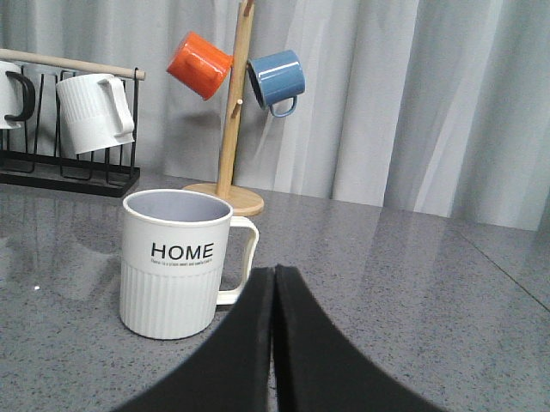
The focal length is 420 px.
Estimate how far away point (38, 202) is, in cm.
54.0
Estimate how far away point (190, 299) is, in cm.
31.8
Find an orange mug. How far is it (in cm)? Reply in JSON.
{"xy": [199, 64], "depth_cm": 59.0}
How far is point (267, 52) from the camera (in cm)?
72.4
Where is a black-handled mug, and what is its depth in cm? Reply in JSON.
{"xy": [27, 100], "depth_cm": 59.3}
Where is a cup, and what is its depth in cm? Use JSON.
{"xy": [174, 227], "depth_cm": 29.2}
